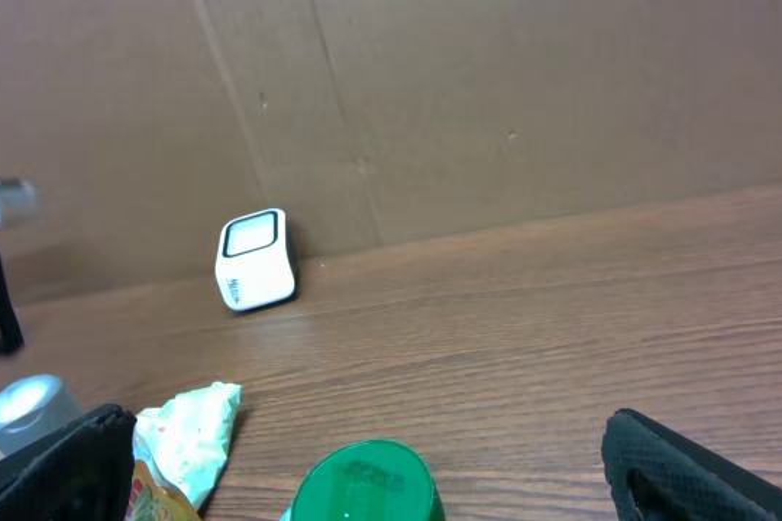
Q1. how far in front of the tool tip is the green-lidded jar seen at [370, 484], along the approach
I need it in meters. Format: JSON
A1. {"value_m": 0.077}

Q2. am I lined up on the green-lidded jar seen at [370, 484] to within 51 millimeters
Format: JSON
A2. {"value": false}

